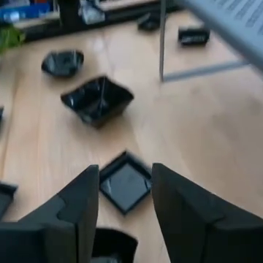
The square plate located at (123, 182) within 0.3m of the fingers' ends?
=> yes
